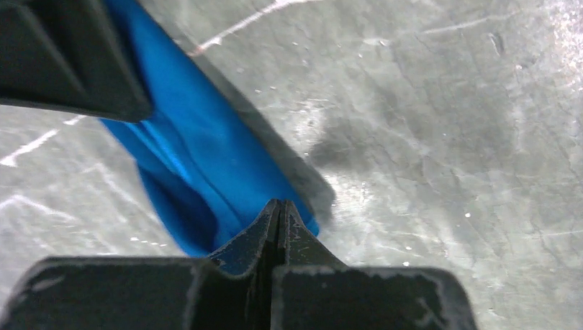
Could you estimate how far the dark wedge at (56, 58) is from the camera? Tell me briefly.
The dark wedge at (56, 58) sits 13.0 cm from the camera.
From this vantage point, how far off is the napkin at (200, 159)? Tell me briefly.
The range from the camera to the napkin at (200, 159) is 17.9 cm.
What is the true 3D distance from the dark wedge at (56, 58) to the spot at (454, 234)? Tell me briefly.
The distance of the dark wedge at (56, 58) from the spot at (454, 234) is about 20.0 cm.
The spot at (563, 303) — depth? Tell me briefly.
The spot at (563, 303) is at a depth of 15.0 cm.
